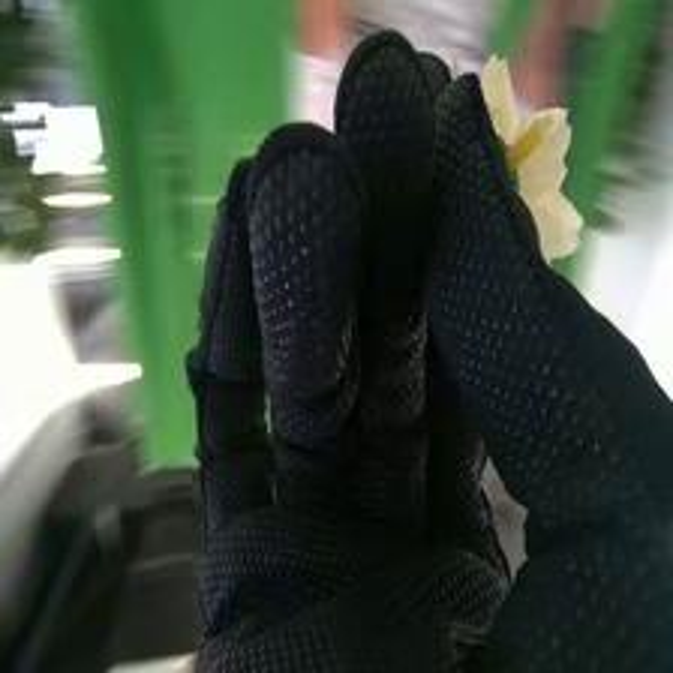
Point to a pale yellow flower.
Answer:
(551, 187)

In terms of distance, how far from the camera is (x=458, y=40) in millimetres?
654

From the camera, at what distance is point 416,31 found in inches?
24.87
